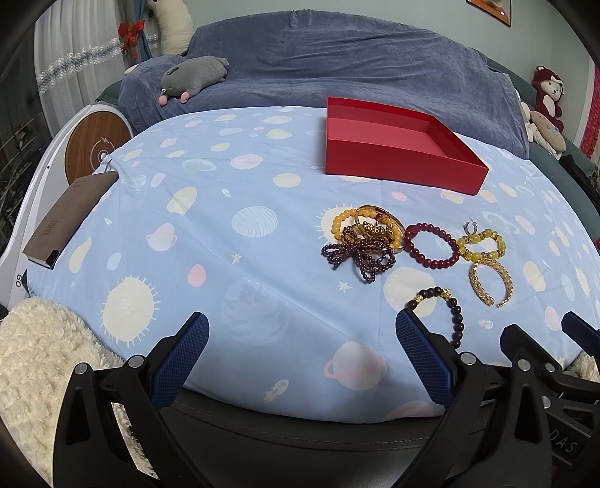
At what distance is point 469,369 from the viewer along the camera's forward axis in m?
0.05

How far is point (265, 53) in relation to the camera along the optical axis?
1021 mm

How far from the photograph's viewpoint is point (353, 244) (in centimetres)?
19.9

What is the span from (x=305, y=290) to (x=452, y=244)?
0.16 meters

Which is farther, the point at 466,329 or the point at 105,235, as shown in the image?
the point at 105,235

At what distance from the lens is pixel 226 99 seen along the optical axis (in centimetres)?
83.7

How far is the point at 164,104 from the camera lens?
841 mm

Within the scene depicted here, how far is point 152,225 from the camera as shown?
221 millimetres

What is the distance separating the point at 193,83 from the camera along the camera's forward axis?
0.84 metres

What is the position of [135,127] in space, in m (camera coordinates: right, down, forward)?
(-0.859, -0.608, 0.861)

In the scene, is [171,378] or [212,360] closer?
[171,378]

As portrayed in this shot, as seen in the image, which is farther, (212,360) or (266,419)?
(212,360)

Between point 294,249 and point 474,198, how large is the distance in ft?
0.91

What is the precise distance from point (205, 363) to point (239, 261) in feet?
0.29

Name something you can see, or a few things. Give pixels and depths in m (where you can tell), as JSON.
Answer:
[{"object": "brown flat case", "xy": [71, 218]}, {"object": "grey plush", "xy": [195, 75], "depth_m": 0.835}, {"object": "dark red bead bracelet", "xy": [431, 244]}, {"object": "gold cuff", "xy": [489, 282], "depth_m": 0.173}, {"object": "empty red box", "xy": [398, 146]}, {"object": "yellow-green bead bracelet", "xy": [482, 244]}]

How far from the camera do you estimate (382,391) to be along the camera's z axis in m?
0.12

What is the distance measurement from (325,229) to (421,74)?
1328mm

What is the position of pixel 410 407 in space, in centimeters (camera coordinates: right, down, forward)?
(7.2, 10.7, 11.2)
